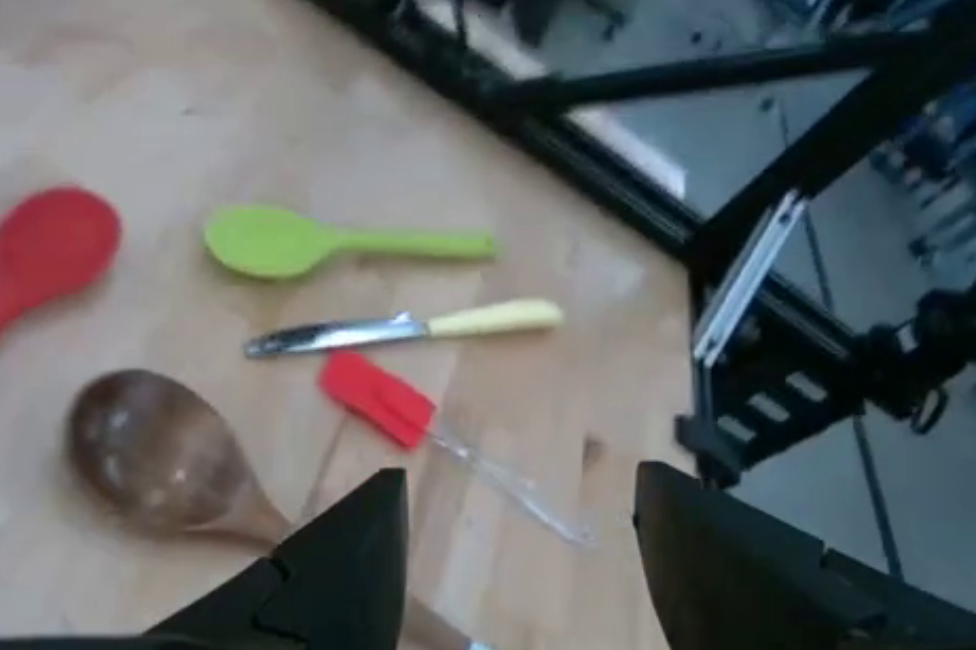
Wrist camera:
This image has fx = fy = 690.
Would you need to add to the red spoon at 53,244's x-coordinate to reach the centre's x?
yes
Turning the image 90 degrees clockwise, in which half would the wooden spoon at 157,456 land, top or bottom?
top
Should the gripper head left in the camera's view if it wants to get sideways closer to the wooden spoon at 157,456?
yes
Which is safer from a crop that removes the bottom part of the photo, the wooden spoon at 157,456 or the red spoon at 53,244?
the red spoon
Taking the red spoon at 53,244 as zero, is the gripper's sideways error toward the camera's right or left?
right
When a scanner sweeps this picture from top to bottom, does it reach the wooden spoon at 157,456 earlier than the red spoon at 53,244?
no
